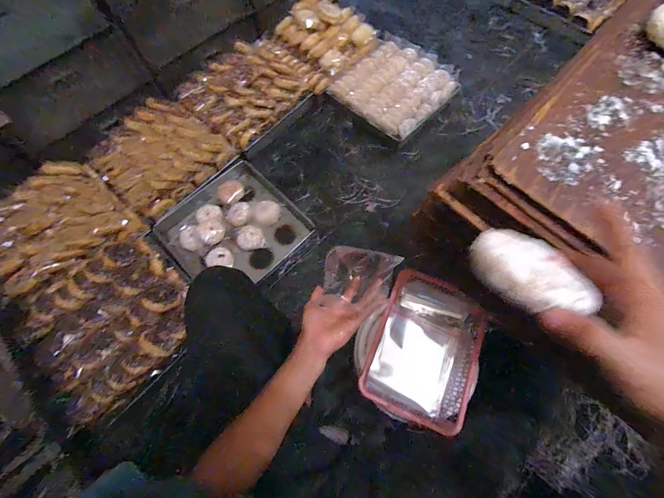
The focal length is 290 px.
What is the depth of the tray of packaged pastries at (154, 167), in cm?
105.6
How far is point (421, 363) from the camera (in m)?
0.577
